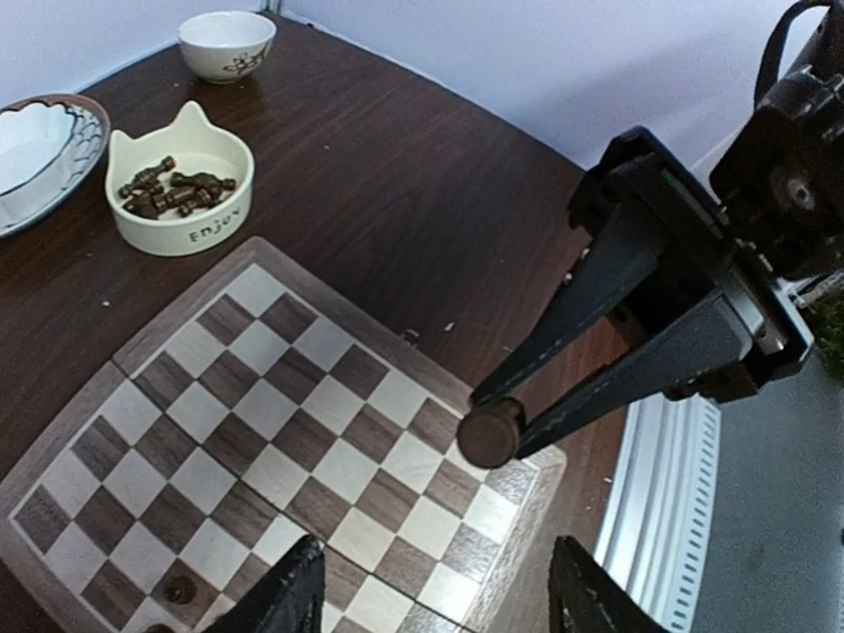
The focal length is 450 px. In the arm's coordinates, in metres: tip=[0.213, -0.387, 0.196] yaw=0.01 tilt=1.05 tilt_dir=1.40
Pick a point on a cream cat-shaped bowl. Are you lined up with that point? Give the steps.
Cream cat-shaped bowl: at (201, 145)
Where the gripper would land if lowered vertically: (348, 576)
Gap right in the image ~ -0.183 m
Gap up in the image ~ 0.323 m
Image right, in the arm's axes = (cos(yaw), sin(yaw)) = (cos(0.01), sin(0.01)) = (1.000, 0.010)
Image up, in the arm's axes = (-sin(yaw), cos(yaw)) = (-0.010, 1.000)
Move = gap right * image right + gap up * image up = -0.183 * (1.000, 0.010) + 0.323 * (-0.010, 1.000) = (-0.186, 0.321) m
New position = tip + move = (0.213, -0.387) + (-0.186, 0.321) = (0.027, -0.066) m
Distance to move = sqrt((-0.186)**2 + 0.321**2) = 0.371 m
Lined up (within 0.02 m)? 0.371 >= 0.02, so no
